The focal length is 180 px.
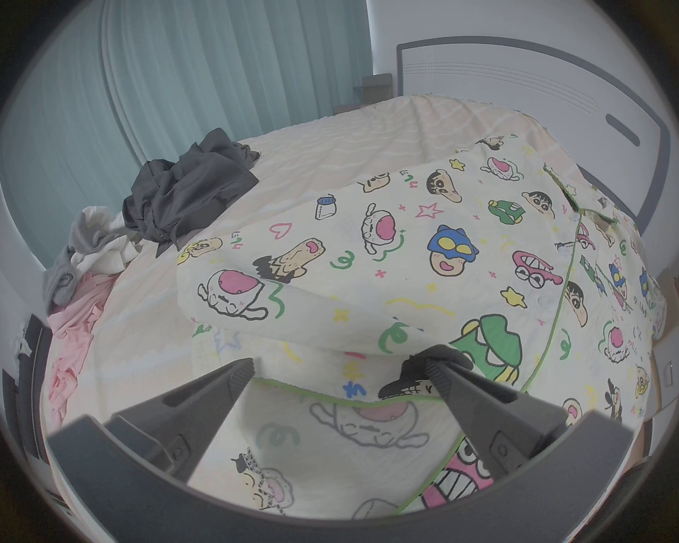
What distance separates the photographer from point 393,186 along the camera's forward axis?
188 millimetres

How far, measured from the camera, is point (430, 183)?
0.183 m

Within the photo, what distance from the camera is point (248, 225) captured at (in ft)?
0.650

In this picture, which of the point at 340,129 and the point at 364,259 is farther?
the point at 340,129

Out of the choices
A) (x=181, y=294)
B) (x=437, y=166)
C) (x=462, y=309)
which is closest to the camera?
(x=462, y=309)

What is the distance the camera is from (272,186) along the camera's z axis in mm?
269

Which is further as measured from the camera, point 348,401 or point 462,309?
point 462,309

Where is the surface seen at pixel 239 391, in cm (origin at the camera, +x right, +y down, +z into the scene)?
(-5.0, 6.0, 7.5)

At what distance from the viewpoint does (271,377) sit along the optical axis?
0.299 feet

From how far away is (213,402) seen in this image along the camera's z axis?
0.176 ft

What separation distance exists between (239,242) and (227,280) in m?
0.070

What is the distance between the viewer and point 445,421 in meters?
0.065

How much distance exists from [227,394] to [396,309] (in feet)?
0.337

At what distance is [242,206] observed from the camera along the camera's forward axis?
0.241m

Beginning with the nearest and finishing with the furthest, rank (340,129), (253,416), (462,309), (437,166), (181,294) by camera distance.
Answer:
(253,416) → (462,309) → (181,294) → (437,166) → (340,129)

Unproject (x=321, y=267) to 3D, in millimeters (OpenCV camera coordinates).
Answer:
(-14, -4, 138)

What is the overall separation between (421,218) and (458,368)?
13.4 cm

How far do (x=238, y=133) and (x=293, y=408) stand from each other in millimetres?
1449

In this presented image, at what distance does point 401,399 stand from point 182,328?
0.566 feet

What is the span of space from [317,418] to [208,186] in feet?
1.082

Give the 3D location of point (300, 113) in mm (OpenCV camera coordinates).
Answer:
(-276, -1112, 1021)

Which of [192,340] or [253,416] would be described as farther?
[192,340]

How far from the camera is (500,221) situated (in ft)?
0.494
